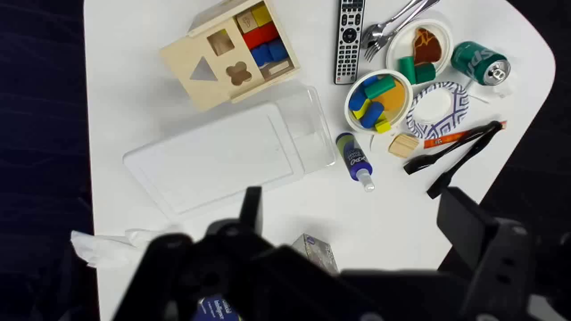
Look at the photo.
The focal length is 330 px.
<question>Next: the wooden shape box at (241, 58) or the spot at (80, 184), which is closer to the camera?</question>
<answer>the wooden shape box at (241, 58)</answer>
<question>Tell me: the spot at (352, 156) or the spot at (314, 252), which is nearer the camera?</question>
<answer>the spot at (352, 156)</answer>
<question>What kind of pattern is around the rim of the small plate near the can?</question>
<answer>The rim has a blue and white geometric pattern.</answer>
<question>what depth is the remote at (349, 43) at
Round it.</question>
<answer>~0.68 meters</answer>
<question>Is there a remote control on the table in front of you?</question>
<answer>Yes, there is.</answer>
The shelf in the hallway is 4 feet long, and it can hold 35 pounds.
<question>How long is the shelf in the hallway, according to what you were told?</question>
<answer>4 feet</answer>
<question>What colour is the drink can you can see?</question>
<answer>The drink can is green.</answer>
